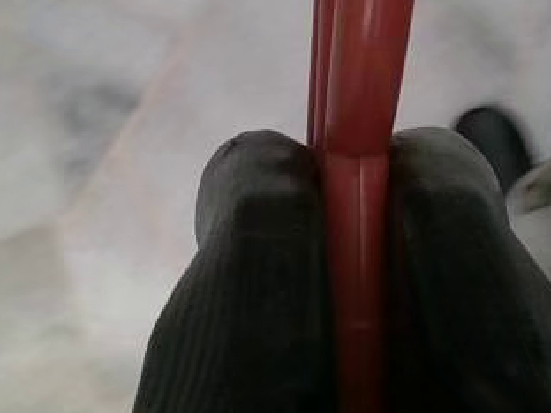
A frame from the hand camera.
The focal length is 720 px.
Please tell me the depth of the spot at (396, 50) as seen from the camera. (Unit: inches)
~3.0 inches.
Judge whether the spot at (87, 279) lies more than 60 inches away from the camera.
No.
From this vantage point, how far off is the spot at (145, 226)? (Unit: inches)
~26.3 inches.
